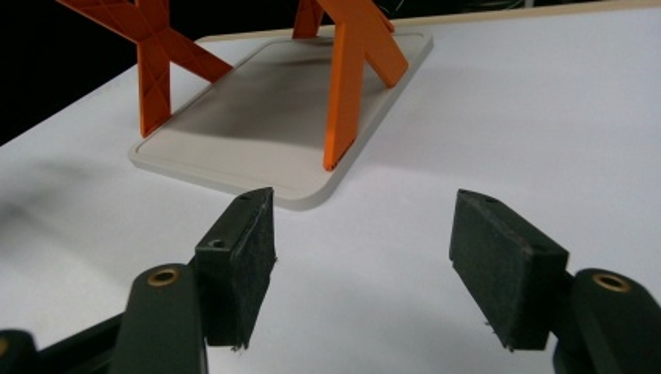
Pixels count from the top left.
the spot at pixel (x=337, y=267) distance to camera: 0.192 m
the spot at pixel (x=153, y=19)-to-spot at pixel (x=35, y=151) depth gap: 0.108 m
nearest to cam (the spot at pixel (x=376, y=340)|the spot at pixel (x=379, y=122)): the spot at pixel (x=376, y=340)
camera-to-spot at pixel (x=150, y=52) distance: 0.342 m
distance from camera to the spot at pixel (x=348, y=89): 0.229 m
